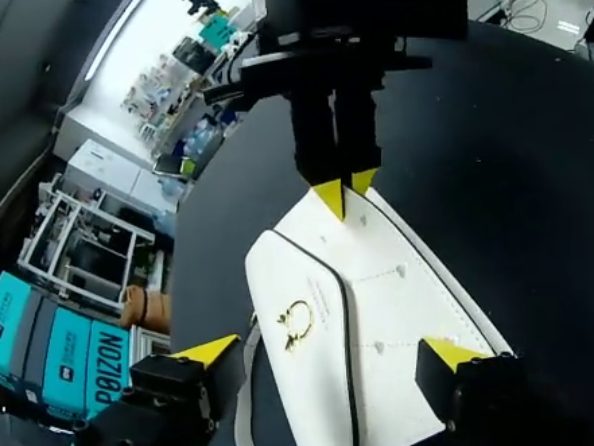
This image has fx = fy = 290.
Input: Depth reading at point column 143, row 64? In cm, please. Return JSON.
Output: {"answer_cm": 394.4}
Input: Depth reading at point column 429, row 179? In cm, please. Return JSON.
Output: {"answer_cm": 20.8}
Input: Depth reading at point column 470, row 225? In cm, please. Return JSON.
Output: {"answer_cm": 16.6}
Input: Depth reading at point column 166, row 259? In cm, please. Return JSON.
Output: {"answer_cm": 375.1}
Input: Depth reading at point column 186, row 155? In cm, please. Return JSON.
Output: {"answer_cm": 403.0}
Input: Depth reading at point column 311, row 266? In cm, please. Return JSON.
Output: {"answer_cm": 18.9}
